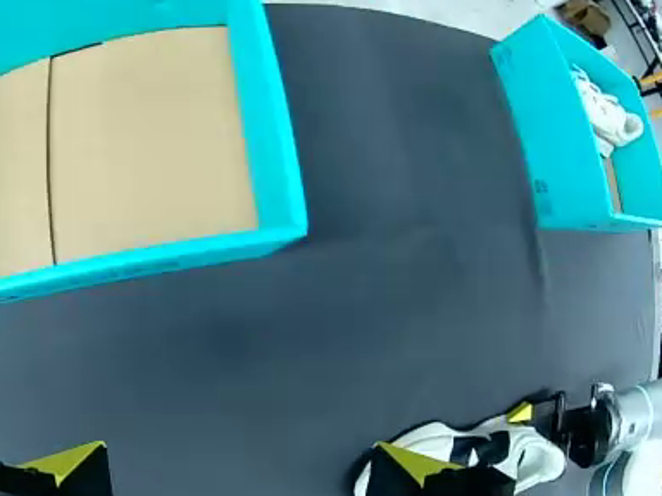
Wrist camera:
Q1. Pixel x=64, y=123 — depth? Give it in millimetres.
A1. 298 millimetres

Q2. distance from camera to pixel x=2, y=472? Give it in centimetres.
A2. 4.7 centimetres

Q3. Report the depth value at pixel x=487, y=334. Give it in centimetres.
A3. 43.7 centimetres

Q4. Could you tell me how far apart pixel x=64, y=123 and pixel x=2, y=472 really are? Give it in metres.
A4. 0.375 metres

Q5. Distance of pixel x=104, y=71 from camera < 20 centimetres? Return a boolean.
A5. false

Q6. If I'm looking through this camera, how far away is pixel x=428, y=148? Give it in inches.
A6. 17.0 inches

